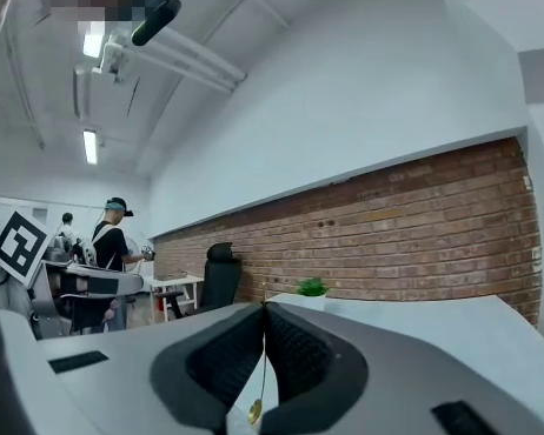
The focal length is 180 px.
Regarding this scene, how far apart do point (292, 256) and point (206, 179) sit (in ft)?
4.140

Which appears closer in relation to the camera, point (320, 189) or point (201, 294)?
point (320, 189)

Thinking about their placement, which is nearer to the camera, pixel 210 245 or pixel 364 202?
pixel 364 202

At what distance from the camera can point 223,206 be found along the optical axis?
1.557 m

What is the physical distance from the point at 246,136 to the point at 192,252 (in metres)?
1.648

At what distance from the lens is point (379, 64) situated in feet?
2.279

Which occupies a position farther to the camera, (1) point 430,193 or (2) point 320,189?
(2) point 320,189

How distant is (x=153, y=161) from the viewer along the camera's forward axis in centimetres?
354.5

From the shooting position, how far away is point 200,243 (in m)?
2.088

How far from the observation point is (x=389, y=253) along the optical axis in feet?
2.561

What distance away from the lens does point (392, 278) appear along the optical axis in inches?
29.67

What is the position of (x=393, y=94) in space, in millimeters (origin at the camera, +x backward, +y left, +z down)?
(-663, -598, -599)

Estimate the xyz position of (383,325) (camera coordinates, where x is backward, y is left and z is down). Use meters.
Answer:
(-0.537, -0.408, 0.398)

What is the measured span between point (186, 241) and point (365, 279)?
230.7 cm

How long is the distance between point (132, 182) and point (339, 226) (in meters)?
4.888

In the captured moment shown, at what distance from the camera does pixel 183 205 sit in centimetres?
225.0

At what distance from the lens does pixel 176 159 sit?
2742mm

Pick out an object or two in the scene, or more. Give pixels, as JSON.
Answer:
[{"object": "spoon", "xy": [256, 412]}]
